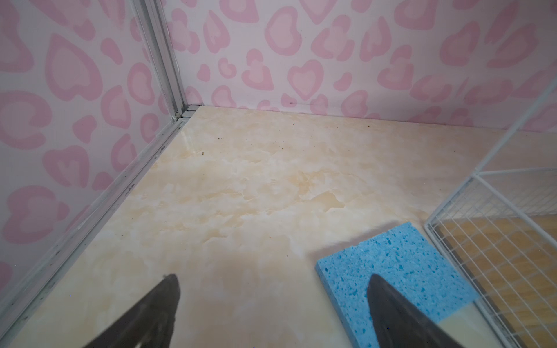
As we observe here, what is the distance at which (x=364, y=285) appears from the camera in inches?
6.82

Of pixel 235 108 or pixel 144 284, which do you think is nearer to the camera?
pixel 144 284

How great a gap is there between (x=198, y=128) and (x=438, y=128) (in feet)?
1.557

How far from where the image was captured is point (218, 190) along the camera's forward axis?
267 mm

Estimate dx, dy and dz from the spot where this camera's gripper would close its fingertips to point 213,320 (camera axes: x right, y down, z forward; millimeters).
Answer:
(-48, 67, 73)

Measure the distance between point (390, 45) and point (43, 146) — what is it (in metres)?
0.544

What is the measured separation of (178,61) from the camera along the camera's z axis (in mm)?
417

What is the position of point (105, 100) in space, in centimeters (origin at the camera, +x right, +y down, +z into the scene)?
(-26.2, -10.9, 30.7)

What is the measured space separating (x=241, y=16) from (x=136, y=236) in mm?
375

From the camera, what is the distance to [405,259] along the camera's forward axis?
0.189 metres

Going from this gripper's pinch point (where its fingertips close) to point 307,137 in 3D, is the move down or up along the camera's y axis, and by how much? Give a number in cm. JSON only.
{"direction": "up", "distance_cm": 11.4}

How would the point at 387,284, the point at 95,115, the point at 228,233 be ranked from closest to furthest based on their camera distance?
the point at 387,284 → the point at 228,233 → the point at 95,115

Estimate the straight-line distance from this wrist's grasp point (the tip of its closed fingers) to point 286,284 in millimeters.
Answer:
106

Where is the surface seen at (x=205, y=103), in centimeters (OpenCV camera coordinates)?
(-16.0, -15.8, 47.0)

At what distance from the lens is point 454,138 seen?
363mm

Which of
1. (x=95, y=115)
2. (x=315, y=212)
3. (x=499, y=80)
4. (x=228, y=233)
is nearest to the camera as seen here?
(x=228, y=233)

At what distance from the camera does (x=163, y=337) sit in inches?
3.24

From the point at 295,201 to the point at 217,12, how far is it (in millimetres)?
351

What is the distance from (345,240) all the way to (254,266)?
0.105 meters

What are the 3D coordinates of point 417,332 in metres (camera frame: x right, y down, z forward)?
(0.047, 0.047, 0.062)

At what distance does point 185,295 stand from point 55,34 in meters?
0.329

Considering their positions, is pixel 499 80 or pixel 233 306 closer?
pixel 233 306

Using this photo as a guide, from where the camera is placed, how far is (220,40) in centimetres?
38.4

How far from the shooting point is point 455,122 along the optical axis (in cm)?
42.8

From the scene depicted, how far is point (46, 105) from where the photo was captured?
0.236m

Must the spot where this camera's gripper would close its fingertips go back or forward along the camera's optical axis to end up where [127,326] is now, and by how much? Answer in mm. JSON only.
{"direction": "back", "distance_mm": 30}

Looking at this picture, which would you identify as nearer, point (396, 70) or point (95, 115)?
point (95, 115)
